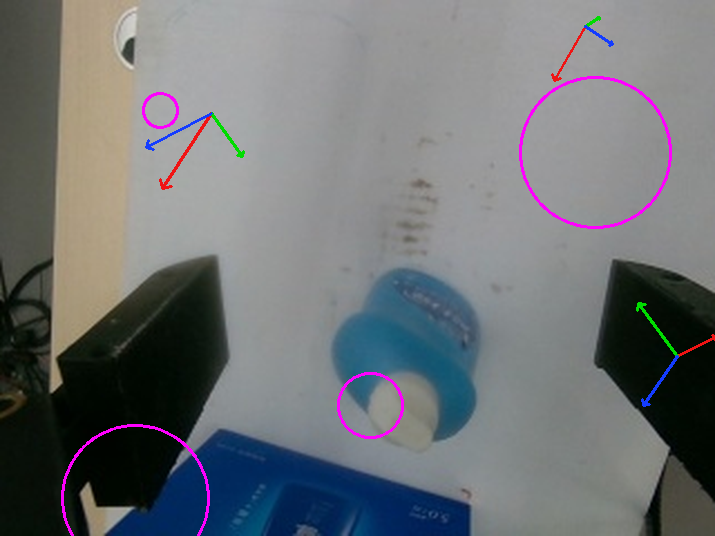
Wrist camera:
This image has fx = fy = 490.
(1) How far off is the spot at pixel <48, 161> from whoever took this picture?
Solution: 118.0 cm
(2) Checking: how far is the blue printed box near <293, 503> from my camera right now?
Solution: 38.8 cm
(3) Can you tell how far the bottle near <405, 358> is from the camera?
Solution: 24.3 cm
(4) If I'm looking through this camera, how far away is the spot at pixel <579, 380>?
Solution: 38.9 cm
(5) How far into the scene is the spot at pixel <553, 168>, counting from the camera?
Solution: 36.6 cm
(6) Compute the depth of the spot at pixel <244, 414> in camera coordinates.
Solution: 46.1 cm
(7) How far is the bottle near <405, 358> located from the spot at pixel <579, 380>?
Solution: 21.8 cm
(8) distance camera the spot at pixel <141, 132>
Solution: 43.6 cm
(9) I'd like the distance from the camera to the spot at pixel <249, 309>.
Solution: 44.2 cm
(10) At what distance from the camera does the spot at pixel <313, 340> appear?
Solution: 43.3 cm
